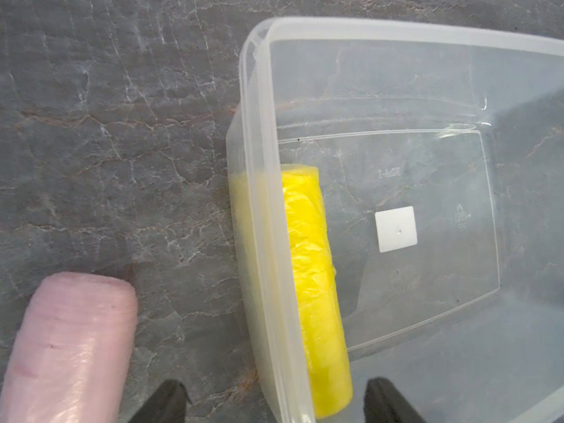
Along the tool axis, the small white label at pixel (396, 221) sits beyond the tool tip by 15.9 centimeters.
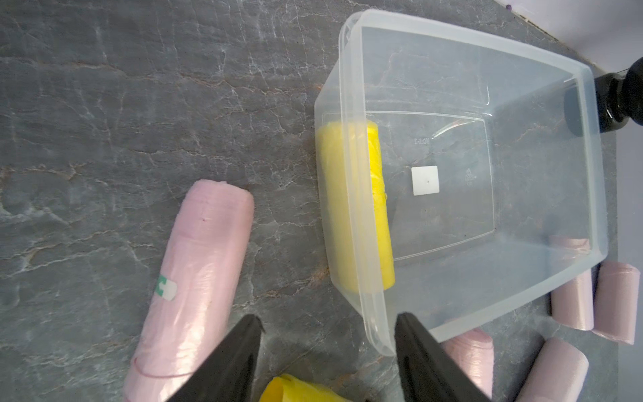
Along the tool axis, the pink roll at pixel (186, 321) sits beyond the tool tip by 2.4 centimeters.
